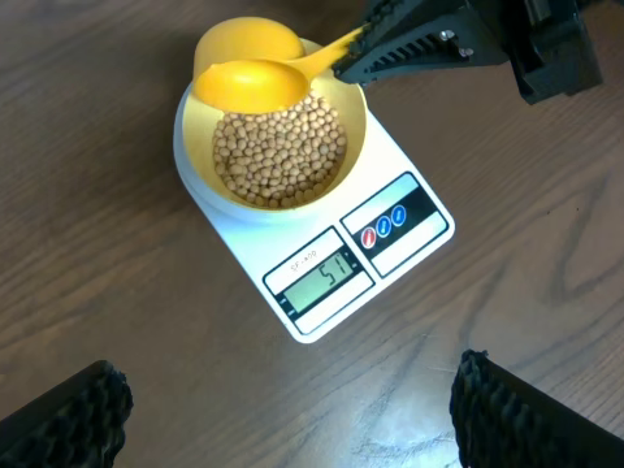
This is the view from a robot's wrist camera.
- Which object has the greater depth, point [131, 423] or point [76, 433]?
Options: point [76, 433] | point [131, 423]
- point [131, 423]
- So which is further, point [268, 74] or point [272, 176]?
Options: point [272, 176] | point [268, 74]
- point [272, 176]
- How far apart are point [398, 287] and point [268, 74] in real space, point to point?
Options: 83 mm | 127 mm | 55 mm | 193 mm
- 193 mm
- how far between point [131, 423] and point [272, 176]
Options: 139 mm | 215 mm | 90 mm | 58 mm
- 215 mm
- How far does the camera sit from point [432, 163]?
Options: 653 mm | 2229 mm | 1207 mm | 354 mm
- 354 mm
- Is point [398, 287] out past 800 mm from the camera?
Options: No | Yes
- No
